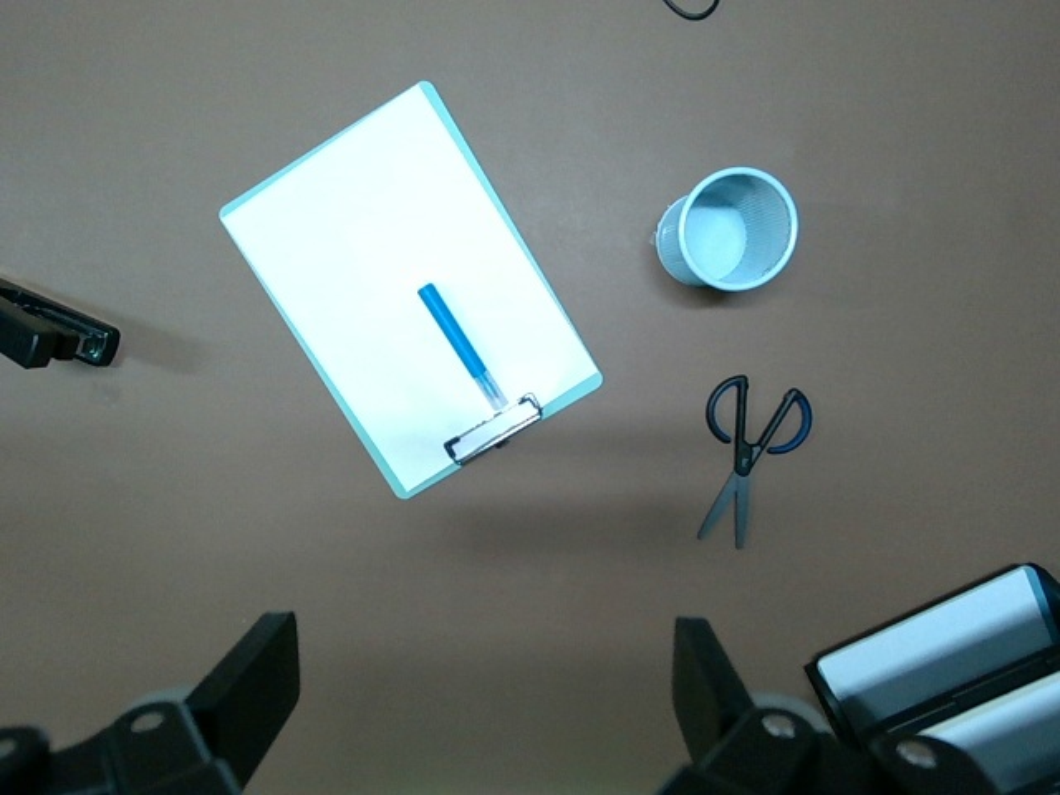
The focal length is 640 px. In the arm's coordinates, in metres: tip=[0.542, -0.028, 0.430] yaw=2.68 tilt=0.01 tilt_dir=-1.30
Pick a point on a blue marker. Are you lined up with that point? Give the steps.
Blue marker: at (428, 290)
Going straight down, the gripper lands at: (521, 416)
Offset right in the image ≈ -0.080 m
Offset up in the image ≈ 0.113 m
Image right, in the arm's axes = (cos(yaw), sin(yaw)) = (cos(2.68), sin(2.68)) = (-0.895, 0.445)
Image up, in the arm's axes = (-sin(yaw), cos(yaw)) = (-0.445, -0.895)
Move = offset right × image right + offset up × image up = -0.080 × (-0.895, 0.445) + 0.113 × (-0.445, -0.895) = (0.021, -0.137) m
Goal = tip + move = (0.542, -0.028) + (0.021, -0.137) = (0.563, -0.165) m
Length of the move = √(0.021² + (-0.137)²) = 0.139 m
Lined up (within 0.02 m)? 0.139 ≥ 0.02, so no
